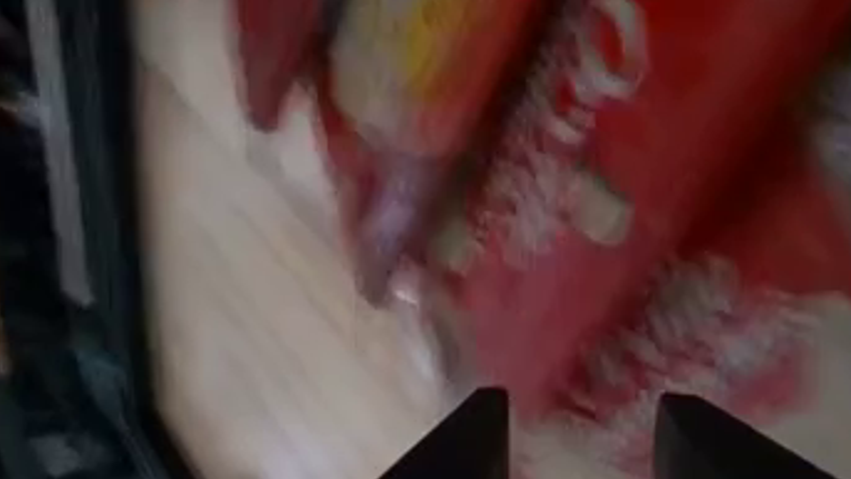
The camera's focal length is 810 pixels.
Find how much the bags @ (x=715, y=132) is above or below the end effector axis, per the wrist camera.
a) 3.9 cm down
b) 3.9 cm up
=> b)
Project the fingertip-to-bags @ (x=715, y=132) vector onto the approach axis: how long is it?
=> 0.6 cm
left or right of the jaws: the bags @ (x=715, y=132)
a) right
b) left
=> a)
